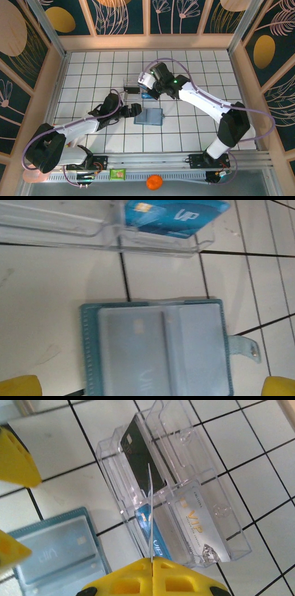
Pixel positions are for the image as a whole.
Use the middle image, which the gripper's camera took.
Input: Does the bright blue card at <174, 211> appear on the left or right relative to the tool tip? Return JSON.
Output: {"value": "right"}
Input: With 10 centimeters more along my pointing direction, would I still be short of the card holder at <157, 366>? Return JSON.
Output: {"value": false}
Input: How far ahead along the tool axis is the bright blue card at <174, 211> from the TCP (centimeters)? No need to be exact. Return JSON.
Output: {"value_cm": 12}
